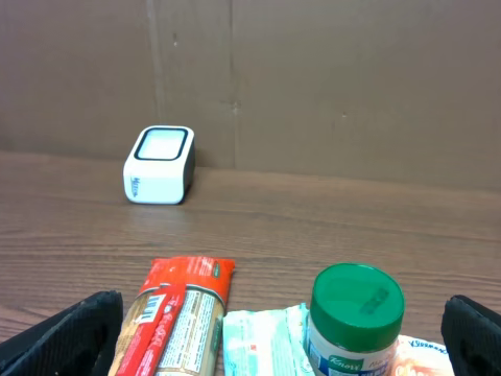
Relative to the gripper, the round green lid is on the right.
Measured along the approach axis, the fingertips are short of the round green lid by 0.107 meters.
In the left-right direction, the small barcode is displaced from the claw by 0.109 meters left.
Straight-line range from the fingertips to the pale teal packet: 0.202 meters.
